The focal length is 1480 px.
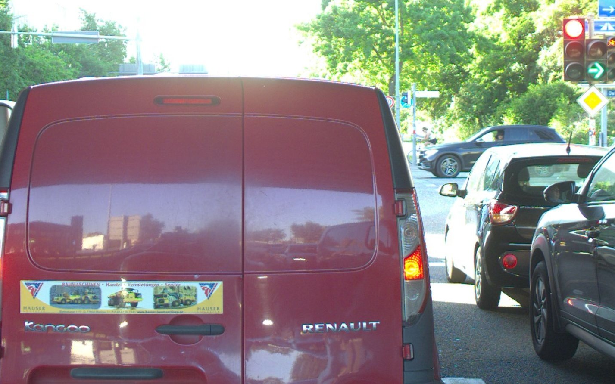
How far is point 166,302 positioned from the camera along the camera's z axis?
200 inches

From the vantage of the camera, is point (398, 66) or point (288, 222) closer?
point (288, 222)

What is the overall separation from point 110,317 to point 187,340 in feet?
0.91

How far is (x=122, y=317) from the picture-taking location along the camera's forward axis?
5.10m

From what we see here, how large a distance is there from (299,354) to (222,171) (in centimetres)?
68

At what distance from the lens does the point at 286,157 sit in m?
5.15

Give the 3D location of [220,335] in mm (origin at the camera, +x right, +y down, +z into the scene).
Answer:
(-301, 491, 5090)

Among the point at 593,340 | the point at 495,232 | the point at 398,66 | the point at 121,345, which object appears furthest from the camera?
the point at 398,66

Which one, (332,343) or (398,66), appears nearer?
(332,343)

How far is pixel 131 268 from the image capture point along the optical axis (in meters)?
5.05

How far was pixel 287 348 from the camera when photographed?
16.7ft

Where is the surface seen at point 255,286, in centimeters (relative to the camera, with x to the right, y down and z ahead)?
(-18, 32, 506)

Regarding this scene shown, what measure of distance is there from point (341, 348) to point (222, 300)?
444 millimetres

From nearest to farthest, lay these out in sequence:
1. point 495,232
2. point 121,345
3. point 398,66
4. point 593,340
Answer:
point 121,345 → point 593,340 → point 495,232 → point 398,66

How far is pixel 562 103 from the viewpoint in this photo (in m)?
78.2

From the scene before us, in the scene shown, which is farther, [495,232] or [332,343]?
[495,232]

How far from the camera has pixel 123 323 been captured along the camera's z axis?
5088mm

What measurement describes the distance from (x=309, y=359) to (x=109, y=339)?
2.28ft

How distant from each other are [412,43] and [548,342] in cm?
6031

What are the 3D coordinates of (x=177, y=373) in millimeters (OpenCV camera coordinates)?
(-446, 618, 5054)

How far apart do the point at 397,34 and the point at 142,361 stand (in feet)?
225

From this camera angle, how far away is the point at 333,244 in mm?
5113

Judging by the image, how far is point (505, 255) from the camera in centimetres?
1282
